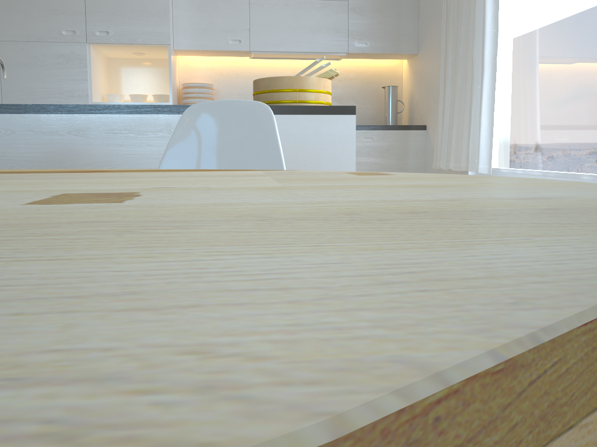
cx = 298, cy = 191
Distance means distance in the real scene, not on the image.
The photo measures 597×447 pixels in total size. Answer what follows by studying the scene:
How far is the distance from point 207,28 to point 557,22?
2536mm

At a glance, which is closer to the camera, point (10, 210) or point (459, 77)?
point (10, 210)

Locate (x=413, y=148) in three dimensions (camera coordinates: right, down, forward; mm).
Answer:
(924, -342, 4162)

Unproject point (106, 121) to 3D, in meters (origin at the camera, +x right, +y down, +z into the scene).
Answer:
(-0.79, -0.28, 2.12)

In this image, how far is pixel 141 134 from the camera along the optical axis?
2.14m

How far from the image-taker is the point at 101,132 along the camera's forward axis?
212 centimetres

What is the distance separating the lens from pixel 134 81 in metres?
4.39

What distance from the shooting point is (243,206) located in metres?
0.32

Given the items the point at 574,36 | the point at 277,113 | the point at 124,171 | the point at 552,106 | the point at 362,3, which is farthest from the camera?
the point at 362,3

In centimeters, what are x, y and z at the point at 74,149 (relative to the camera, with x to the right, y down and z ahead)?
(-92, -17, 211)

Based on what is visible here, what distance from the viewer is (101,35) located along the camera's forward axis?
3.78 meters

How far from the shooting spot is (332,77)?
2439 millimetres

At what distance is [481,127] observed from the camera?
3062 millimetres

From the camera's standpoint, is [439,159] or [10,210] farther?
[439,159]

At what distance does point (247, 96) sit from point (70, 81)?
144 cm

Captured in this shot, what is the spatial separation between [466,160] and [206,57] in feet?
7.97

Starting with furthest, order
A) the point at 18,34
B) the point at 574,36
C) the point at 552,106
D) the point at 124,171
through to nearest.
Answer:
the point at 18,34 → the point at 552,106 → the point at 574,36 → the point at 124,171

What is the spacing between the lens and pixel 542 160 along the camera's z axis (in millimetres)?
2779

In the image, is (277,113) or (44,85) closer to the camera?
(277,113)

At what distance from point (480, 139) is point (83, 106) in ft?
7.15

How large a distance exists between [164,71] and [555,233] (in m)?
4.51

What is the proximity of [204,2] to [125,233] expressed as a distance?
4.17m

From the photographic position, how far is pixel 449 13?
3.50 metres
